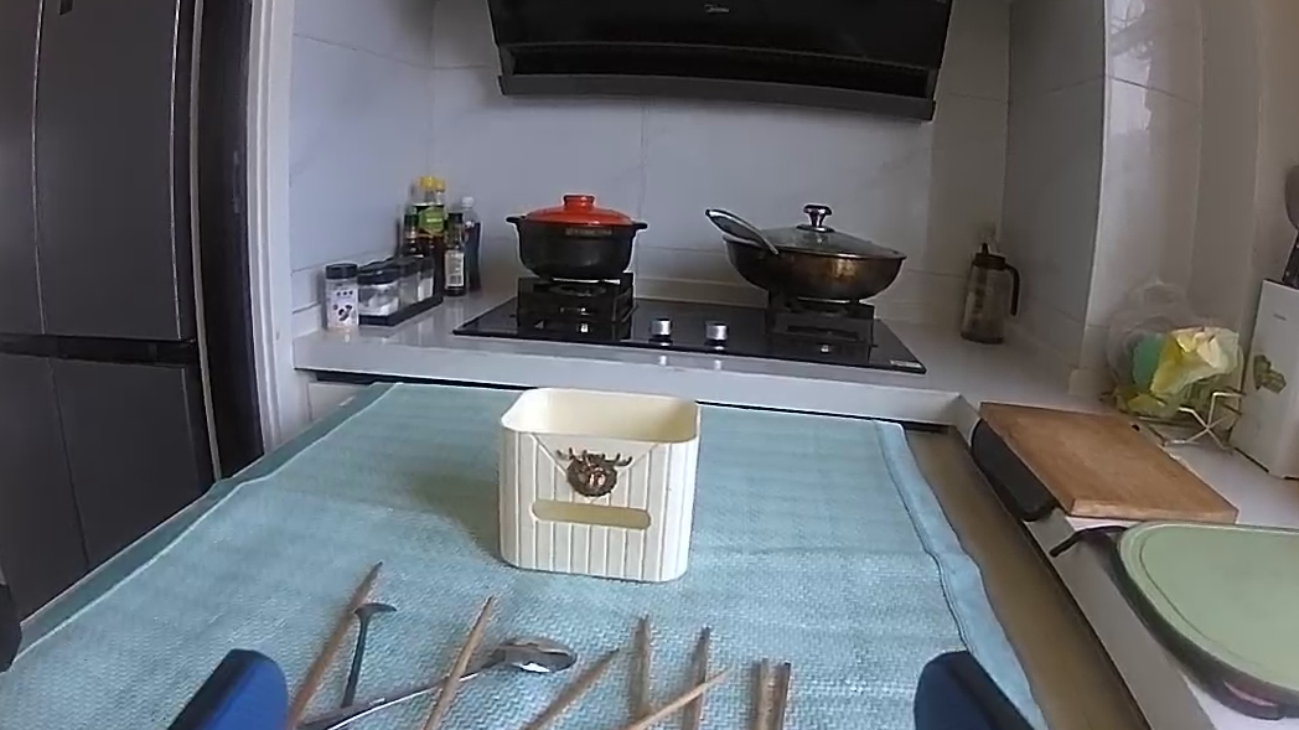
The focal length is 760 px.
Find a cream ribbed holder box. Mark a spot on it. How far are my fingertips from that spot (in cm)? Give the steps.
Where the fingertips would meet: pixel (605, 639), depth ≈ 12.9 cm
Cream ribbed holder box: pixel (593, 469), depth ≈ 60.6 cm
Forward = object depth - fingertip depth = 60.6 - 12.9 = 47.7 cm
Right of the fingertips ≈ -0.6 cm
Down from the fingertips ≈ -0.5 cm
Straight-line distance = √(forward² + right² + down²) = √(47.7² + (-0.6)² + (-0.5)²) = 47.7 cm
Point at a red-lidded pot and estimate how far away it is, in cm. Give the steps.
Pixel: (572, 239)
Opposite edges: (518, 236), (635, 236)
Span in the image = 635 - 518 = 117 px
Actual span ≈ 20.7 cm
Depth = focal length × actual span / span in the image = 760 × 20.7 / 117 = 134.5 cm
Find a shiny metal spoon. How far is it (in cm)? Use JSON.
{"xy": [523, 653], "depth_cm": 52.3}
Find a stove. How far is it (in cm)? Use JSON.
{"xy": [558, 312], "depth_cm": 133.2}
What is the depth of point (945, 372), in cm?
110.8
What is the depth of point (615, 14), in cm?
131.0
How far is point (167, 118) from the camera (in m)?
1.04
